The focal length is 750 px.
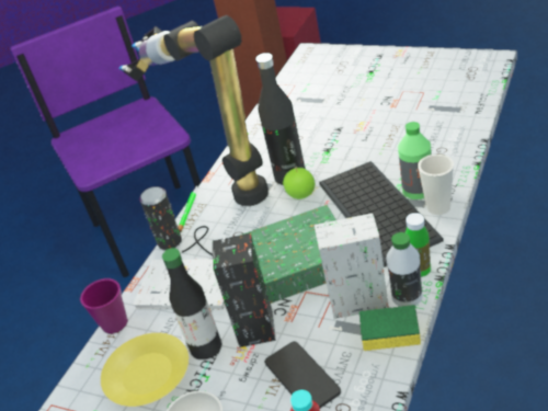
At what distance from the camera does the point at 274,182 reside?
1.691m

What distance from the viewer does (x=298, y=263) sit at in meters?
1.396

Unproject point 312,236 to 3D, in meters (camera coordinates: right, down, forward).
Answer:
(0.075, 0.059, 1.446)

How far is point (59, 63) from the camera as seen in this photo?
2.794 meters

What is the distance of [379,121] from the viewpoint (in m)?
1.797

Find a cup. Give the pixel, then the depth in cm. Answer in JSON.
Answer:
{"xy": [109, 314], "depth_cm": 138.5}

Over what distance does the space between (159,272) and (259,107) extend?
39.5 centimetres

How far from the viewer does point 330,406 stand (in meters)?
1.212

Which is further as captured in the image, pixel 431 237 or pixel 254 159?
pixel 254 159

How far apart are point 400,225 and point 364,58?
70.9cm

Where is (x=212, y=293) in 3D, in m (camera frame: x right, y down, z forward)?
(-0.118, 0.167, 1.441)

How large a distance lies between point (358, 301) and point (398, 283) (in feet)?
0.257

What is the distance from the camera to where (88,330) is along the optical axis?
275.3cm

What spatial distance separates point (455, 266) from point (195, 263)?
138.6cm

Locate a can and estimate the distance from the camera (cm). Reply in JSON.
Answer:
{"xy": [161, 218], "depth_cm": 152.2}

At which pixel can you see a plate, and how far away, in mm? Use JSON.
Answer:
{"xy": [144, 369], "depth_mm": 1340}

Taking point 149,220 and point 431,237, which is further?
point 149,220

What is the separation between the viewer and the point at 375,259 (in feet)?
4.147

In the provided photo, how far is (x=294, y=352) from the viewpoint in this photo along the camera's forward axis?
129.9cm
